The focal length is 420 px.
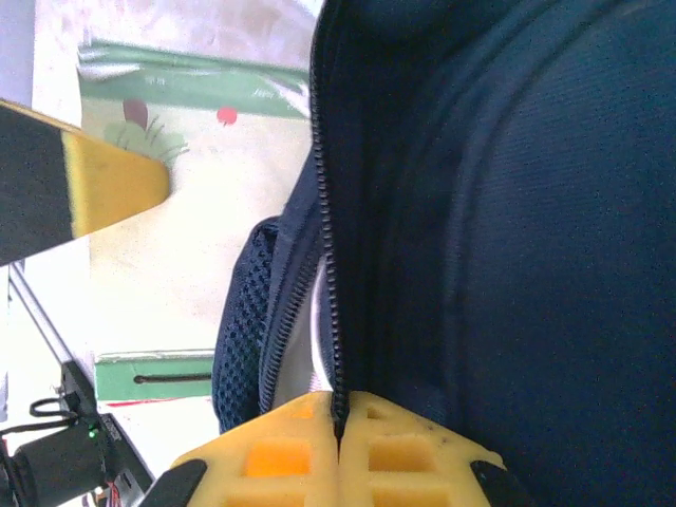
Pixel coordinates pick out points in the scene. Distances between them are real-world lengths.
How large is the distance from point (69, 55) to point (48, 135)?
309mm

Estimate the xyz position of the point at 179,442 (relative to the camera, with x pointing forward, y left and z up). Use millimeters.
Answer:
(306, 118, -137)

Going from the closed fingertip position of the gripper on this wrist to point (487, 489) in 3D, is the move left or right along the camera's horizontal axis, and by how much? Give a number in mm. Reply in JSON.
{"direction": "right", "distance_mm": 20}

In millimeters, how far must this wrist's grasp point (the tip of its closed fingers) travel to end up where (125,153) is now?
120

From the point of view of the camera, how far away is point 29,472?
337 millimetres

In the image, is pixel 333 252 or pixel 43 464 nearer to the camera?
pixel 333 252

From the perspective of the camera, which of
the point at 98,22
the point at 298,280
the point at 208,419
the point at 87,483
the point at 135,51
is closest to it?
the point at 298,280

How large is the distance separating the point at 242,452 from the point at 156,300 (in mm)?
126

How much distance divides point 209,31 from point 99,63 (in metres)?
0.097

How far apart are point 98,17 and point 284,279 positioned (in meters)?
0.326

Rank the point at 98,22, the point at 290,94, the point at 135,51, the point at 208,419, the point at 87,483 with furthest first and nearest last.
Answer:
the point at 87,483, the point at 98,22, the point at 208,419, the point at 290,94, the point at 135,51

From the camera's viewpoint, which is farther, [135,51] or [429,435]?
[135,51]

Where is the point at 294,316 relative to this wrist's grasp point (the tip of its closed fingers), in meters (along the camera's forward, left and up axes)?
(0.023, 0.013, 0.019)

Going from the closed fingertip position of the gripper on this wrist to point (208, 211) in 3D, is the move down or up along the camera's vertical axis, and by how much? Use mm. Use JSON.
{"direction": "up", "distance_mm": 55}

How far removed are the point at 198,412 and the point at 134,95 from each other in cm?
20.9

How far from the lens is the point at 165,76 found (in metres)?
0.167

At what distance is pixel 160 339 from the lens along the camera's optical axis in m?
0.179

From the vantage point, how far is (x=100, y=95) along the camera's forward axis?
15.9 cm

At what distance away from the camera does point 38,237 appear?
5.31 inches

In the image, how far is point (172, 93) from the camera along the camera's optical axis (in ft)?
0.553

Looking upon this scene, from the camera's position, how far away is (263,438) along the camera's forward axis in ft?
0.234

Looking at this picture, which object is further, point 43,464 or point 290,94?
point 43,464

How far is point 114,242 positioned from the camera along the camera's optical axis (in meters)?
0.167

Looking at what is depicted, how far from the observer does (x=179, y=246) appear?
177 millimetres

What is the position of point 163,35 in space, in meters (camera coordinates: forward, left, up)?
(0.267, 0.114, 0.144)

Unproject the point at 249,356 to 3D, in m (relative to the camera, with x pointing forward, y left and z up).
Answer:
(0.140, 0.030, -0.033)

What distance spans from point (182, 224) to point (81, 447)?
1.014 ft
